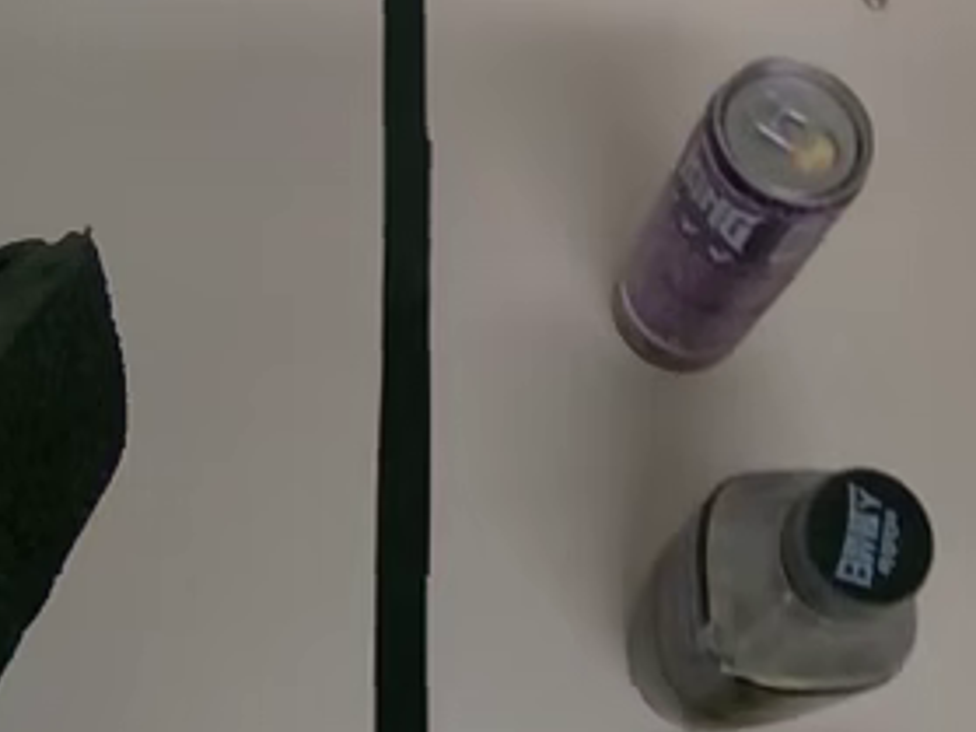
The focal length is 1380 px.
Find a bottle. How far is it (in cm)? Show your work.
Location: (774, 604)
Endpoints: (777, 473), (785, 714)
Apparent size = √((785 − 777)² + (714 − 473)²) = 241 px
Real size ≈ 7.2 cm
Depth = focal length × real size / apparent size = 1380 × 7.2 / 241 = 41.2 cm
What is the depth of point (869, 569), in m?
0.372
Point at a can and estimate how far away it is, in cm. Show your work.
Location: (774, 162)
Endpoints: (673, 177), (805, 257)
Apparent size = √((805 − 673)² + (257 − 177)²) = 154 px
Real size ≈ 5.2 cm
Depth = focal length × real size / apparent size = 1380 × 5.2 / 154 = 46.6 cm
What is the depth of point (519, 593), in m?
0.504
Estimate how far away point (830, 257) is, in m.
0.608
